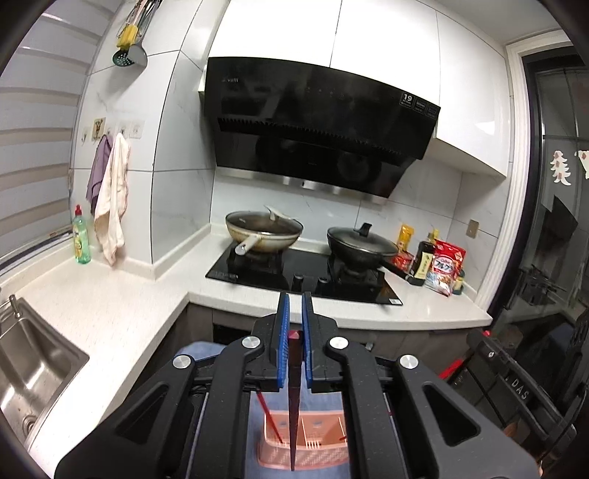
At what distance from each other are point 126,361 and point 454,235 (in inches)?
64.17

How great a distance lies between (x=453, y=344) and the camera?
77.8 cm

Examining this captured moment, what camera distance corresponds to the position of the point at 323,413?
279 millimetres

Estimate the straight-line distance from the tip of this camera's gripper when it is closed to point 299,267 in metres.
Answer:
0.859

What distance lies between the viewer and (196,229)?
3.321ft

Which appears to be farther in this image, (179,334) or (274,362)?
(179,334)

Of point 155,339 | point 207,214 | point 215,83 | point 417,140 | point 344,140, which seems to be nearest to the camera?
point 155,339

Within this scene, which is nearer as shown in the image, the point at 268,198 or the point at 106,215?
the point at 106,215

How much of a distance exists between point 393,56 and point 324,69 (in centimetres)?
30.3

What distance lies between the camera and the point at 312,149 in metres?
0.943

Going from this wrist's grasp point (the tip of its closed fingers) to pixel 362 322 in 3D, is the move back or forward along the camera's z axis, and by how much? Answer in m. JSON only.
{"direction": "forward", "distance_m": 0.564}

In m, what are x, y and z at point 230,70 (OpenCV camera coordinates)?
(-0.231, -0.605, 0.623)

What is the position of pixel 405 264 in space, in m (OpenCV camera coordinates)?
(0.574, 0.133, 1.082)

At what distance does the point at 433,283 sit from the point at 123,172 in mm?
1377

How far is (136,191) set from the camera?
568 mm

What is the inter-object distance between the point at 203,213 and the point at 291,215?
1.506 ft

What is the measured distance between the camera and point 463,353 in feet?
2.647

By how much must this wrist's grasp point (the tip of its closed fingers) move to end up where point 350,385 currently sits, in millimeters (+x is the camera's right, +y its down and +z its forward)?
(17, 8, -75)

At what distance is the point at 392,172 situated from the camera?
97.1 cm

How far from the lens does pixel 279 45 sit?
595mm

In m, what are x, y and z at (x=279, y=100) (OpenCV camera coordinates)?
(-0.055, -0.495, 0.699)

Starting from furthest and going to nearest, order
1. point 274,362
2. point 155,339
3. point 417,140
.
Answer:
point 417,140 → point 155,339 → point 274,362

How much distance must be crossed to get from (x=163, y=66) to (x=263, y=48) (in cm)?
35.8

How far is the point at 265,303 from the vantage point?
69.2 cm

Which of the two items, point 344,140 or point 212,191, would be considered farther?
point 212,191

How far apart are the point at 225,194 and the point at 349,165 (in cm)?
65.5

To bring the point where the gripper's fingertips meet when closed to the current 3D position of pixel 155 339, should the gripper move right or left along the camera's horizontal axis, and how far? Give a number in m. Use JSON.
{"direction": "left", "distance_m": 0.343}
